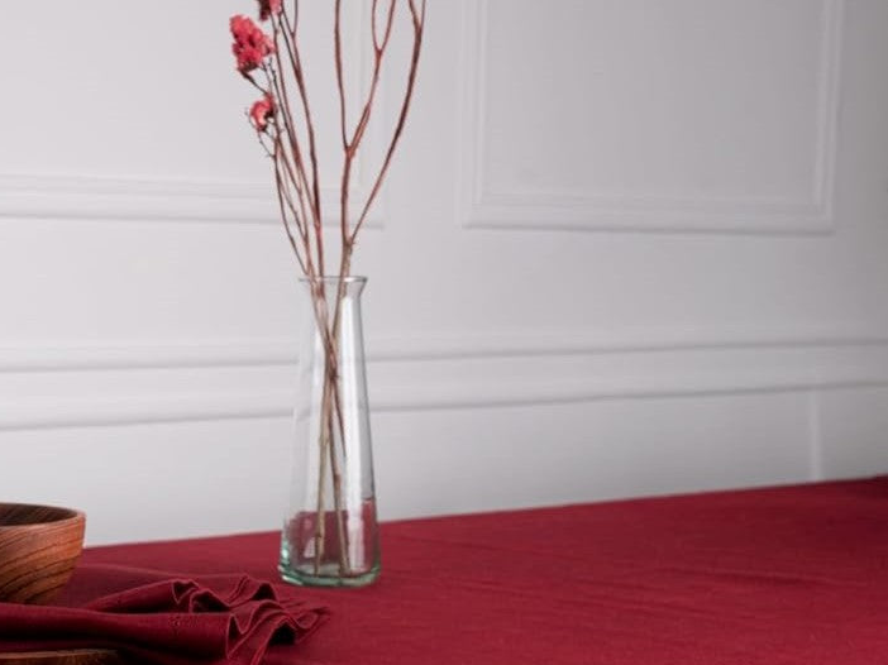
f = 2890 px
distance camera the folded napkin at pixel (85,610)
A: 2.23 m B: 1.45 m
B
Checking: how far is the glass vase at pixel (332,446) from my camera right now?
A: 1.76 m B: 3.00 m
A
Which would the camera see as farther away: point (326,574) or point (203,29)?
A: point (326,574) B: point (203,29)
B
Tell me the distance from the viewpoint to point (209,317).
A: 0.78 m B: 1.12 m C: 1.61 m D: 2.33 m
D
